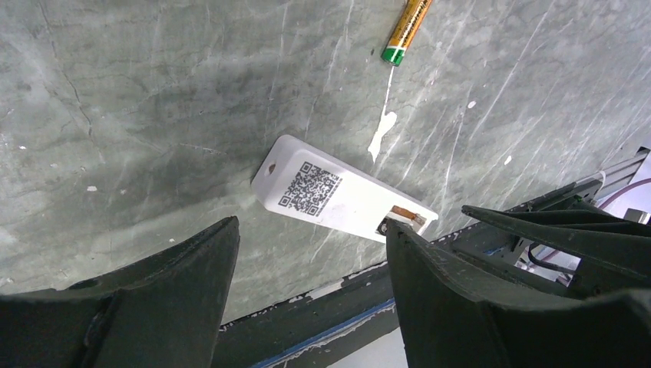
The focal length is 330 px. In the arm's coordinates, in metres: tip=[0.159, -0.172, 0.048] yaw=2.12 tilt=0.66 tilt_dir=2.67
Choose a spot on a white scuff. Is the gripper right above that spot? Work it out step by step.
White scuff: at (389, 116)
Going straight down, the gripper lands at: (289, 202)
Error right in the picture ≈ 0.079 m
Error up in the picture ≈ 0.022 m
Picture right, in the arm's axes = (cos(yaw), sin(yaw)) = (cos(2.12), sin(2.12)) = (-0.522, 0.853)
Picture up, in the arm's axes = (-sin(yaw), cos(yaw)) = (-0.853, -0.522)
Move = error right × picture right + error up × picture up = 0.079 × (-0.522, 0.853) + 0.022 × (-0.853, -0.522) = (-0.060, 0.056) m
New position = tip + move = (0.159, -0.172) + (-0.060, 0.056) = (0.099, -0.116) m
Distance to move = √((-0.060)² + 0.056²) = 0.082 m
Lined up (within 0.02 m)? 0.082 ≥ 0.02, so no
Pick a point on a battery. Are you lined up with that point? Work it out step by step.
Battery: at (403, 44)
Going straight down, the gripper lands at: (289, 202)
Error right in the picture ≈ 0.072 m
Error up in the picture ≈ 0.066 m
Picture right, in the arm's axes = (cos(yaw), sin(yaw)) = (cos(2.12), sin(2.12)) = (-0.522, 0.853)
Picture up, in the arm's axes = (-sin(yaw), cos(yaw)) = (-0.853, -0.522)
Move = error right × picture right + error up × picture up = 0.072 × (-0.522, 0.853) + 0.066 × (-0.853, -0.522) = (-0.094, 0.027) m
New position = tip + move = (0.159, -0.172) + (-0.094, 0.027) = (0.065, -0.145) m
Distance to move = √((-0.094)² + 0.027²) = 0.098 m
Lined up (within 0.02 m)? 0.098 ≥ 0.02, so no
